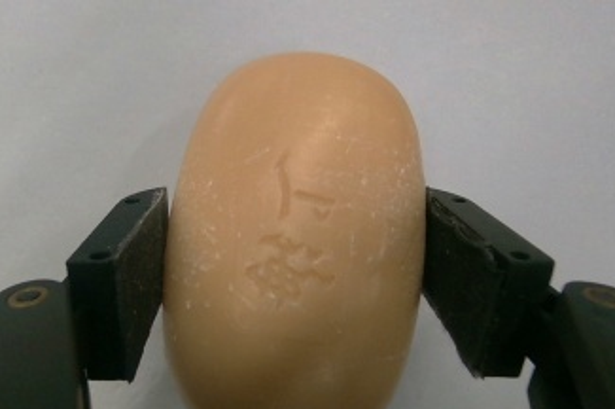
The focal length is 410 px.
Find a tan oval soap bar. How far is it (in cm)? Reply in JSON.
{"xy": [294, 256], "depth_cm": 8.2}
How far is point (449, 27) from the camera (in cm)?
13.9
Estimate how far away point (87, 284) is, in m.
0.07
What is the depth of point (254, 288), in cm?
8.3
